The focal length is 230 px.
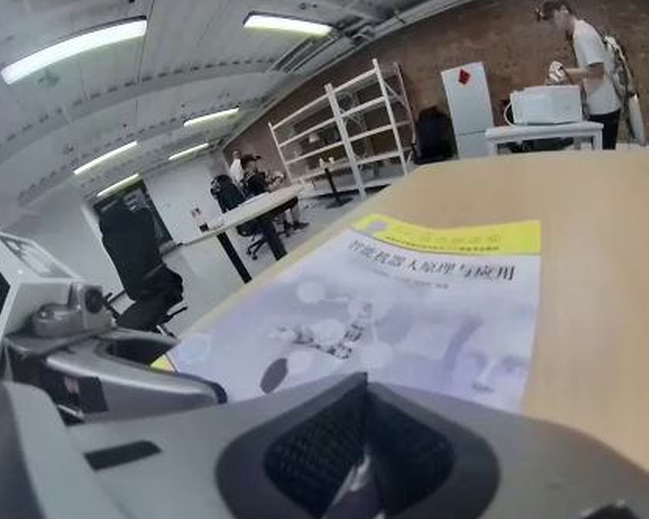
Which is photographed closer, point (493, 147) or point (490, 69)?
point (493, 147)

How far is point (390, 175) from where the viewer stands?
4.204 meters

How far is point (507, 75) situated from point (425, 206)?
139.20 inches

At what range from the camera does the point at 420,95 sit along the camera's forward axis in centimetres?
306.8

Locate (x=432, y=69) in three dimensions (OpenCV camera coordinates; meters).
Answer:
(1.512, -2.887, 2.697)

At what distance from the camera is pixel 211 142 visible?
6.434 meters

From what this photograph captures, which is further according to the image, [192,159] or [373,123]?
[192,159]

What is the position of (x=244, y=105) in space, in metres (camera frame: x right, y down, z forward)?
(-2.086, -3.769, 5.183)

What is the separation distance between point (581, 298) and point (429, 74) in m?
4.107

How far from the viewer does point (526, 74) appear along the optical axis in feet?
6.066

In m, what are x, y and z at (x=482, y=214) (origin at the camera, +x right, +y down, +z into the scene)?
(0.263, -0.078, 0.334)

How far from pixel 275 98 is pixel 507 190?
6.268m

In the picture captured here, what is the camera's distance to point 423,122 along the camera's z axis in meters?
3.023

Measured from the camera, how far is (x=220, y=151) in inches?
268.70

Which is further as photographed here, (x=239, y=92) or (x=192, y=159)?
(x=192, y=159)

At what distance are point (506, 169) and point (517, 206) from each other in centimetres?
29.6

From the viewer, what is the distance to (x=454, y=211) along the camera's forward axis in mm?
386

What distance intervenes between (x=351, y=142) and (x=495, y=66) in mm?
2805

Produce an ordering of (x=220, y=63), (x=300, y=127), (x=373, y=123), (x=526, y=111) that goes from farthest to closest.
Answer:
(x=300, y=127) → (x=373, y=123) → (x=220, y=63) → (x=526, y=111)

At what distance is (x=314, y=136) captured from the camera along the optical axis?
14.448ft

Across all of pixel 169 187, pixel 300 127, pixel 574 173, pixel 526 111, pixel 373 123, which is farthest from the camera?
pixel 169 187

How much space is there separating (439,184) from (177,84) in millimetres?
4124

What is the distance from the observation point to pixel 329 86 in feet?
11.057
